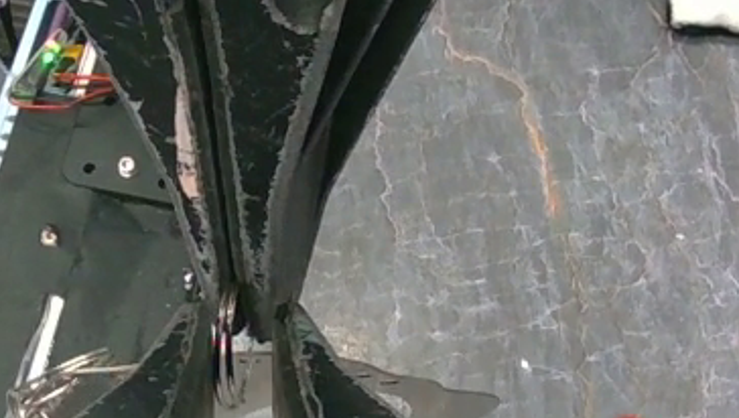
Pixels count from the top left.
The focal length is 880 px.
What distance separates the spot at pixel <616, 396> from the camera? Tell me briefly.
Answer: It's about 0.433 m away.
Guess how far the spot at pixel <370, 266> is from the lens. Tell me briefly.
Answer: Around 0.443 m.
Need depth of the spot at pixel <346, 404> from the camera. Tell me briefly.
Answer: 0.097 m from the camera.
The spot at pixel <277, 364> or the spot at pixel <532, 124>: which one is farther away from the camera? Tell me briefly.
Answer: The farther one is the spot at pixel <532, 124>.
